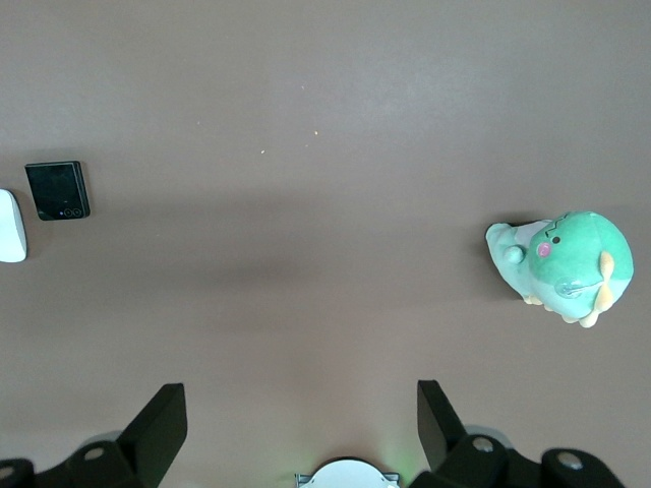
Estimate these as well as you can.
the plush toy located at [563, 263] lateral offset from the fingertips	27.7 cm to the right
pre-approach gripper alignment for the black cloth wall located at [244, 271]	not in frame
